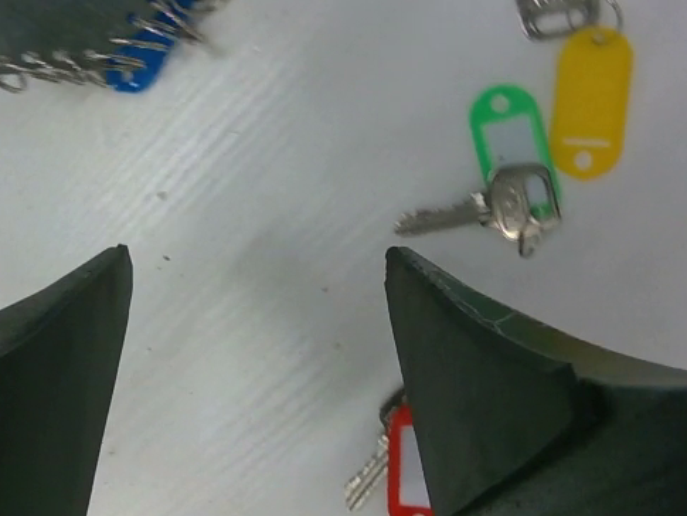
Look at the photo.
Looking at this photo directly, which side of the picture is the green tag @ 506,118 on, left or right?
Answer: Right
The green tag @ 506,118 gets reached by a sideways scan starting at the image centre if the scan goes which way, right or left?
Answer: Right
If the photo were cut along a vertical line running between the yellow tag @ 597,57 and the red tag @ 408,496, which piece would hold the red tag @ 408,496, the right or left one?
Answer: Left
If the arm picks up the red tag @ 408,496 and sets it down on the silver key @ 558,2, is its sideways motion in the image rightward?
Answer: Yes
